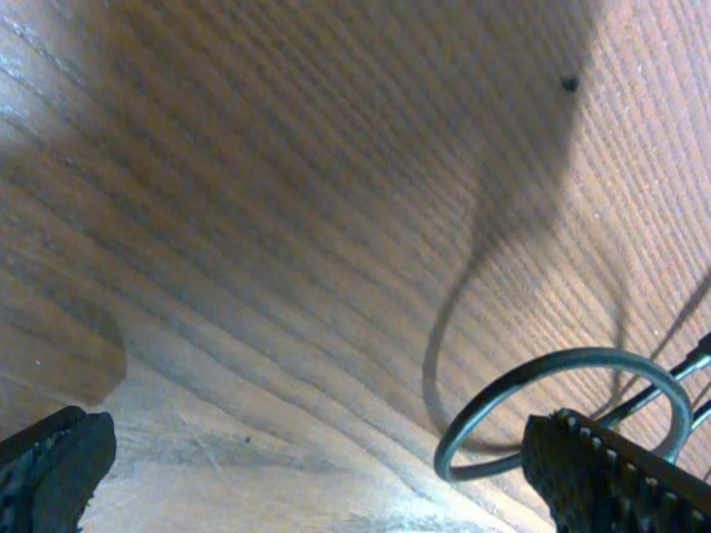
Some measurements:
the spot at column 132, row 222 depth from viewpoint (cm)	9.0
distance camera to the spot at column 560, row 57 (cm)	12.1
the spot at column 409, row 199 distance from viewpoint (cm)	11.7
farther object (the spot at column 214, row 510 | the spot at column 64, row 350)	spot at column 214, row 510
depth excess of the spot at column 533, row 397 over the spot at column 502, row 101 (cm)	5.4
